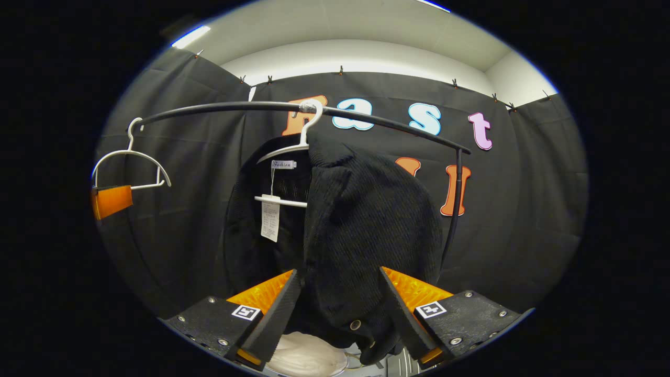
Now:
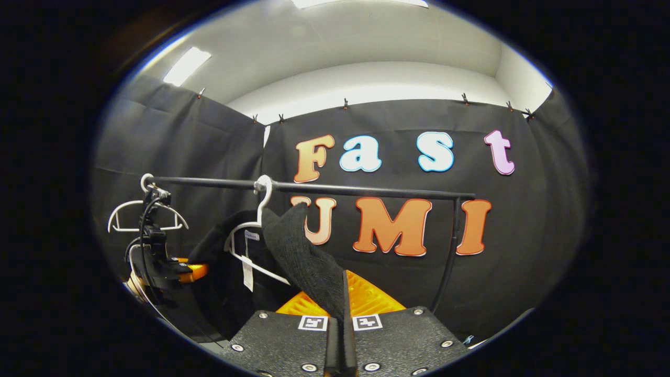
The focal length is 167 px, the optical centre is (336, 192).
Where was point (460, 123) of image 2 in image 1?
[449, 101]
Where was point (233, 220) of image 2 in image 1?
[262, 147]
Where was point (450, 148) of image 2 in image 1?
[438, 119]
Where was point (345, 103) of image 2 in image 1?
[341, 70]
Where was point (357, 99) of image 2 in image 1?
[353, 68]
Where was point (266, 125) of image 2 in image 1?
[251, 86]
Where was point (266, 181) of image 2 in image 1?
[317, 104]
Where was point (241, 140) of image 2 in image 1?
[226, 98]
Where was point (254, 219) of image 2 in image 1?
[294, 142]
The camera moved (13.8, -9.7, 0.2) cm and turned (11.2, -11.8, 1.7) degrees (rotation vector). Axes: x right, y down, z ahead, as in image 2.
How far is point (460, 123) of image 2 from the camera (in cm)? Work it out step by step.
Same point in image 1: (449, 101)
Lens distortion: too large to triangulate
Estimated depth ~ 69.2 cm
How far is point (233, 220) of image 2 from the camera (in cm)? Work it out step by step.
Same point in image 1: (262, 147)
Lens distortion: too large to triangulate
Estimated depth ~ 29.3 cm
